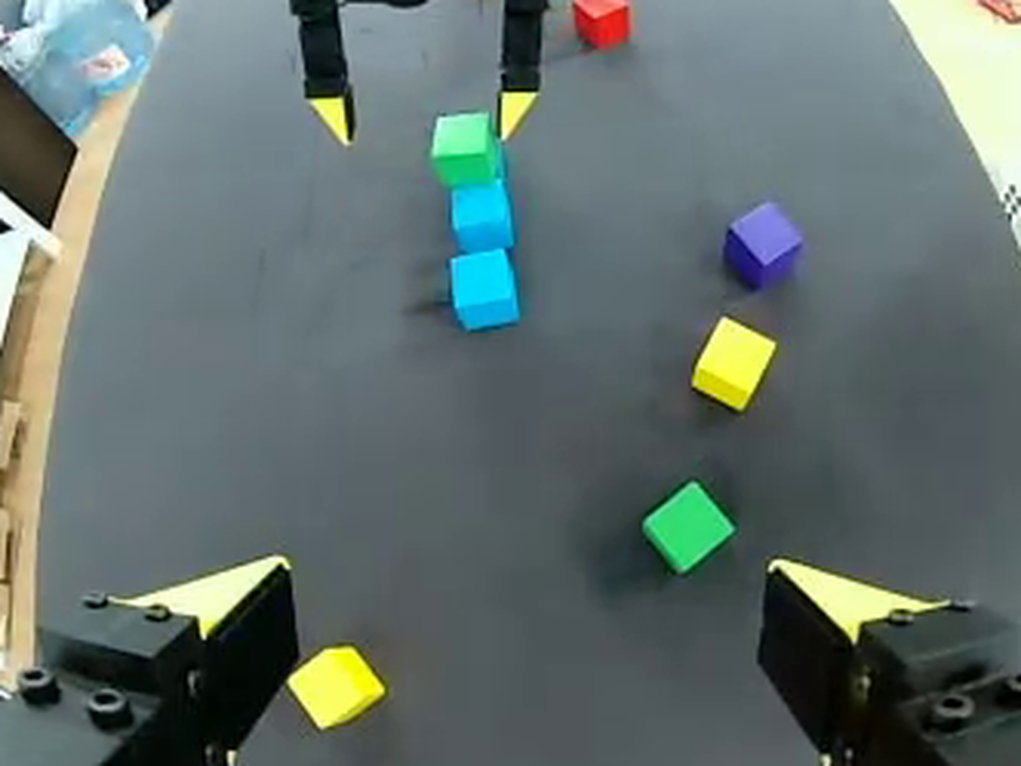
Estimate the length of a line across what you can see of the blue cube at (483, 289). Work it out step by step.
Real span ≈ 4.1 cm
Opposite edges: (476, 252), (491, 328)
Span in pixels = sqrt((491 - 476)^2 + (328 - 252)^2) = 77 px
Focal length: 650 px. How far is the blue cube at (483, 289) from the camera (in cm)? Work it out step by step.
Distance = focal length * real span / span in pixels = 650 * 4.1 / 77 = 34.6 cm
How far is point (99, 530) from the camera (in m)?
0.350
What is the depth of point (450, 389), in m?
0.353
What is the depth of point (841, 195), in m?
0.363
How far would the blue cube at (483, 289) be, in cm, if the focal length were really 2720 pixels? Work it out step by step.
Distance = focal length * real span / span in pixels = 2720 * 4.1 / 77 = 144.8 cm
